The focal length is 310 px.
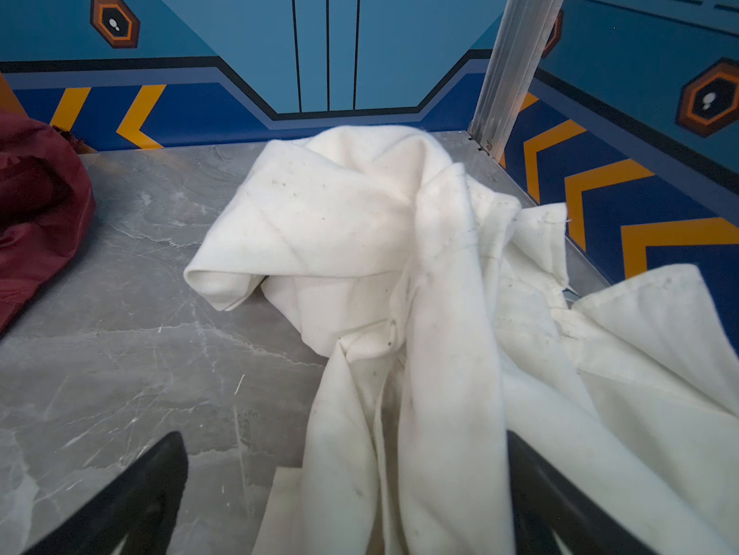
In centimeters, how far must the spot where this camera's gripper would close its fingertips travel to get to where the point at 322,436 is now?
2.2

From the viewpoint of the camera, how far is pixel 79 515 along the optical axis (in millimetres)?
60

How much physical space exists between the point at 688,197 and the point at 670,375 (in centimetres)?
20.2

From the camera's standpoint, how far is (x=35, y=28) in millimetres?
279

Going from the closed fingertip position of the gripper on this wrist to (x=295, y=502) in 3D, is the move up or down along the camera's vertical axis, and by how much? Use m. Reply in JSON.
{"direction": "down", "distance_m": 0.053}

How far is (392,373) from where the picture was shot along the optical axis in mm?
138

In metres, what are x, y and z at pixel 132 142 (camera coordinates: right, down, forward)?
(-0.310, -0.165, 0.373)

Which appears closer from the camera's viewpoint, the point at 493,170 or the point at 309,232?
the point at 309,232

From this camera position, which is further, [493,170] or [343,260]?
[493,170]

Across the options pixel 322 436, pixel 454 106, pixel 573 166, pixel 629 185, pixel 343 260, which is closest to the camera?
pixel 322 436

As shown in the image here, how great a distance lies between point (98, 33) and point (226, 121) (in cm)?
14.4

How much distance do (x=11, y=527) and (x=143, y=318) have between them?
0.357ft

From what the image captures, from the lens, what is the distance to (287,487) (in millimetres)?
152

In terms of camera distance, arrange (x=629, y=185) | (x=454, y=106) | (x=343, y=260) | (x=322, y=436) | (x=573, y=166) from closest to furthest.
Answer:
(x=322, y=436), (x=343, y=260), (x=629, y=185), (x=573, y=166), (x=454, y=106)

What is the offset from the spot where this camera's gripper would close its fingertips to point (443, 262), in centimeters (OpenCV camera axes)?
(3.5, -5.3, 1.2)

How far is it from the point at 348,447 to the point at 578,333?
0.13 metres

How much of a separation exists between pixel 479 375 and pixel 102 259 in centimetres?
28.4

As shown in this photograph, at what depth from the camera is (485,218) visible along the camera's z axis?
141mm

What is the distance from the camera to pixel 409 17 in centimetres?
36.3

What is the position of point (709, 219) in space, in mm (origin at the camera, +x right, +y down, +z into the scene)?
(253, -41, 260)

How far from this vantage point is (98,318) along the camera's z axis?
0.648 ft

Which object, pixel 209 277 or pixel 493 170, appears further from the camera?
pixel 493 170

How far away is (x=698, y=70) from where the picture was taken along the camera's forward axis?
25.4 centimetres

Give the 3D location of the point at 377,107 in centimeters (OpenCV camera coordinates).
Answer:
(0.8, -21.8, 42.4)

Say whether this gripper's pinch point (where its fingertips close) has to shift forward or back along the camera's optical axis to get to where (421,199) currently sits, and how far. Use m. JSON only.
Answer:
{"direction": "forward", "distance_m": 0.022}

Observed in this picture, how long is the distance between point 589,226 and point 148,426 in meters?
0.42

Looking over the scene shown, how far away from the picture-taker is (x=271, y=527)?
0.466 feet
